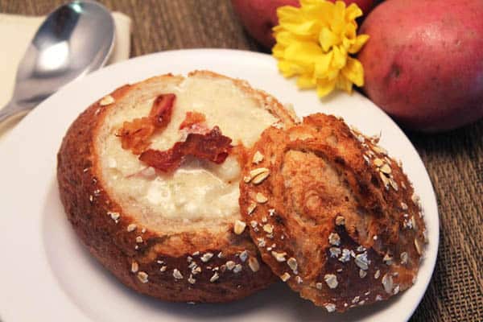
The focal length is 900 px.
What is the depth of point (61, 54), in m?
0.586
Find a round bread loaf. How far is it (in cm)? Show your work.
Position in the image: (165, 202)
Edge pixels: (157, 76), (179, 300)
Span in pixels = sqrt((179 - 157)^2 + (300 - 76)^2) = 225 px
Actual span: about 11.3 cm
Distance = focal length * actual span / span in pixels = 900 * 11.3 / 225 = 45.2 cm
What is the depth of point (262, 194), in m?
0.426
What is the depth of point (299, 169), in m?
0.429
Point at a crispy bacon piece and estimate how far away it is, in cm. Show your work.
Position in the image: (190, 147)
Edge pixels: (141, 160), (231, 140)
Span in pixels = sqrt((231 - 141)^2 + (160 - 140)^2) = 92 px
Actual span: about 4.6 cm
Distance = focal length * actual span / span in pixels = 900 * 4.6 / 92 = 45.0 cm
